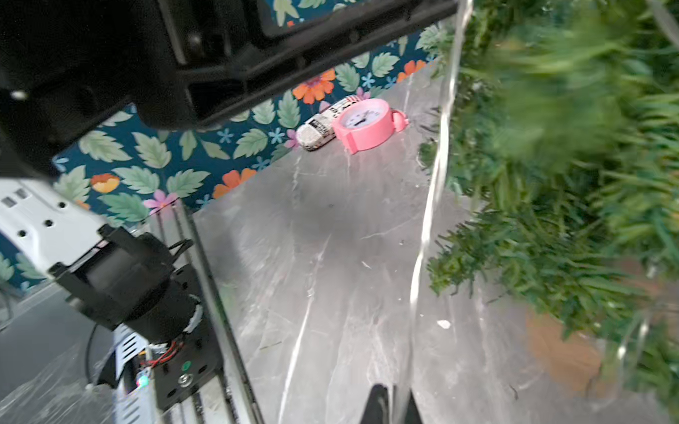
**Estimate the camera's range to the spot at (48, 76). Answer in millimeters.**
The camera is 76 millimeters from the spot at (48, 76).

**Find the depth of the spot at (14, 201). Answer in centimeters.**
Close to 33.3 centimeters.

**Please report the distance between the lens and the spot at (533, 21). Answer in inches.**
The depth is 4.0 inches.

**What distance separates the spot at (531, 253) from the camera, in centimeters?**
15.5 centimeters or so.

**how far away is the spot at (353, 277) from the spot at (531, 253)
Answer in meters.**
That's roughly 0.284 meters.

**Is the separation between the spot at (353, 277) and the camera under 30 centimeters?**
no

